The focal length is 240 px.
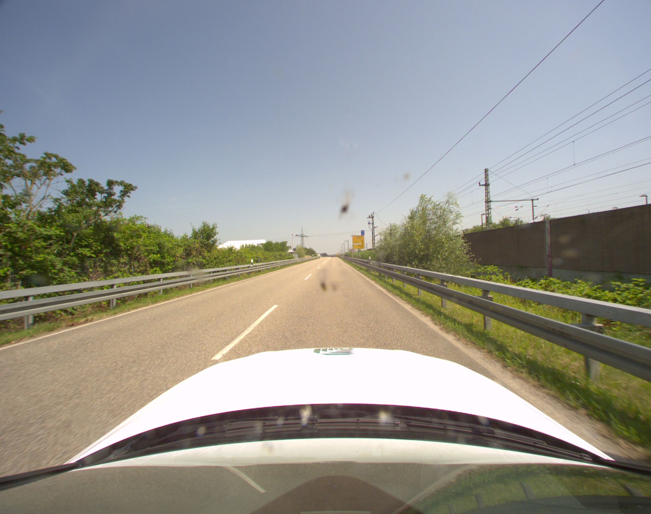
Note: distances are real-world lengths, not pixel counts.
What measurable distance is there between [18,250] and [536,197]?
50742 millimetres

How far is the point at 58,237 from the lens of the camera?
7.41 meters

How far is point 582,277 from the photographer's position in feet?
32.1

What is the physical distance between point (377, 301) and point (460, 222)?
9.75 m

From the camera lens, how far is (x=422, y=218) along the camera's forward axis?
15532 mm

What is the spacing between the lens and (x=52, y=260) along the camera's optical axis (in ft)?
21.8

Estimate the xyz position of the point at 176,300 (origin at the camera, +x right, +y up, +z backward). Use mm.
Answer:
(-5356, -1533, -8512)

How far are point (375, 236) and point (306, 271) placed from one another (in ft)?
129

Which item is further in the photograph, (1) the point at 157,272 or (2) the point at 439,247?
(2) the point at 439,247

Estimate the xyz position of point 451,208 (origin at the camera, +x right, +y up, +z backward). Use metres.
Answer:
(7.51, 2.85, -15.06)

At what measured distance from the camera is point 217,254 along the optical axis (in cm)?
1662

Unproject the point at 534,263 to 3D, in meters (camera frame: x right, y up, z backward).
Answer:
(10.18, -0.37, -12.16)

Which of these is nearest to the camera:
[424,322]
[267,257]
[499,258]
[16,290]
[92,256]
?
[424,322]

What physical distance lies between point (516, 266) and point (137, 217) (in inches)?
807

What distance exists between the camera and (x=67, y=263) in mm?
7324

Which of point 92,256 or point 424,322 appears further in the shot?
point 92,256

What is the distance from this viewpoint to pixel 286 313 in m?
6.28

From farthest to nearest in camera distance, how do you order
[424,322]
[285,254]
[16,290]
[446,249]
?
1. [285,254]
2. [446,249]
3. [16,290]
4. [424,322]

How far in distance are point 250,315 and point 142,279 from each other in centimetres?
518

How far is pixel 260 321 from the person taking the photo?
222 inches

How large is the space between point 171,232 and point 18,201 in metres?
9.72

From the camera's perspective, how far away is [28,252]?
6353mm

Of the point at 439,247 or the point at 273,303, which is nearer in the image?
the point at 273,303
